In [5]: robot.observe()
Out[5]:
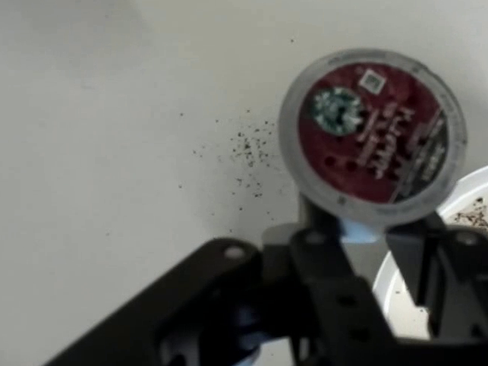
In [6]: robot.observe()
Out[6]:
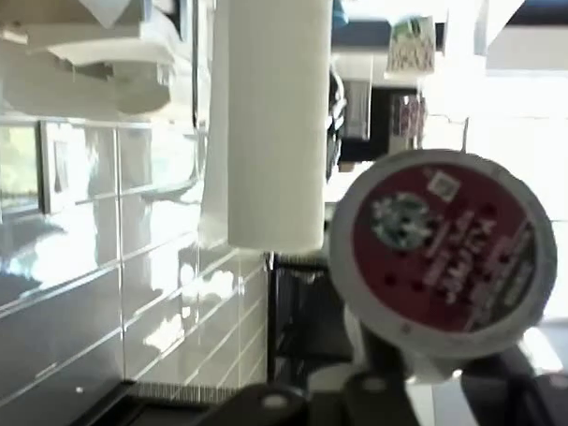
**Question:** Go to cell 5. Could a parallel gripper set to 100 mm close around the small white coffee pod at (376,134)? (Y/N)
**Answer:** Y

